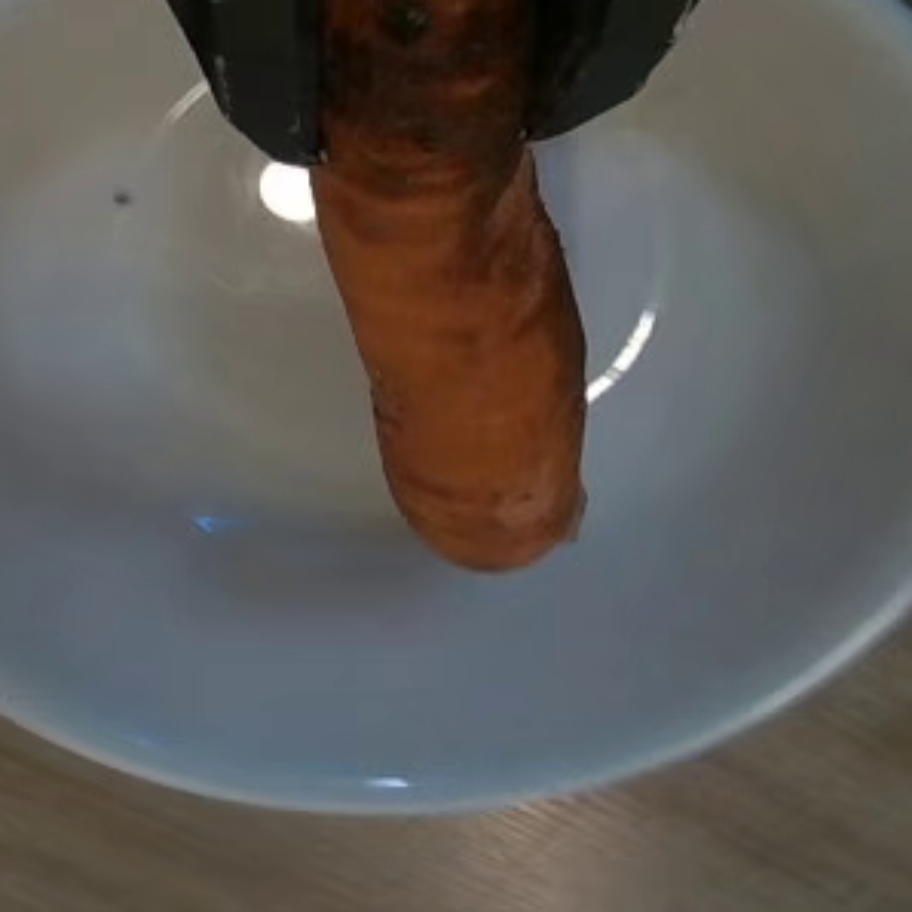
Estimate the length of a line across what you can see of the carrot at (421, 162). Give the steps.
Actual span ~ 1.9 cm
Edge pixels: (313, 177), (528, 148)
Span in the image = sqrt((528 - 313)**2 + (177 - 148)**2) = 217 px
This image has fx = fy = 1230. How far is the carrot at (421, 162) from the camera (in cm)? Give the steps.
Depth = focal length * actual span / span in the image = 1230 * 1.9 / 217 = 10.8 cm
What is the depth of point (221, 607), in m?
0.203
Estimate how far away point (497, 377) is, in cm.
13.8
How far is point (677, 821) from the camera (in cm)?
28.9
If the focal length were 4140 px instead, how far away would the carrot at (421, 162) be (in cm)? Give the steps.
Depth = focal length * actual span / span in the image = 4140 * 1.9 / 217 = 36.2 cm
